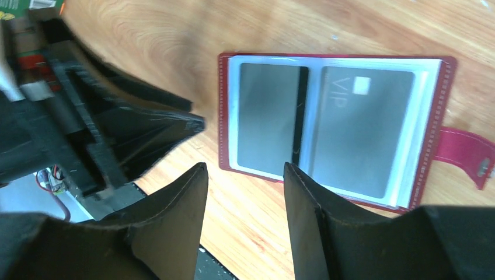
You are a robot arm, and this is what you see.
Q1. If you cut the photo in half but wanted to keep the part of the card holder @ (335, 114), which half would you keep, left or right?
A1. right

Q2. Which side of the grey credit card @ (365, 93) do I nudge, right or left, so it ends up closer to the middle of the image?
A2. right

